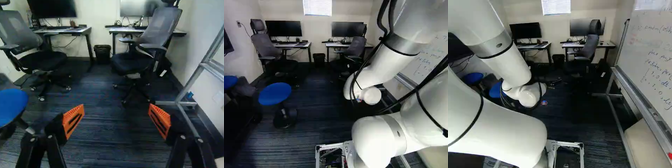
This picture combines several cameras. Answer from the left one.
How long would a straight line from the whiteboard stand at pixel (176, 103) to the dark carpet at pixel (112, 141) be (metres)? Around 0.915 metres, point to point.
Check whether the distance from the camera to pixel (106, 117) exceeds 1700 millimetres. no
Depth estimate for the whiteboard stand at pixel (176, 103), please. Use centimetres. It's 105.7 centimetres away.
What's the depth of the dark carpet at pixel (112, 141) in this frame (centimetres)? Roughly 84.9 centimetres from the viewpoint.
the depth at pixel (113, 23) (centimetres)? I'd estimate 176.1 centimetres.
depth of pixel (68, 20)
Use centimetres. I'd say 179.6 centimetres.
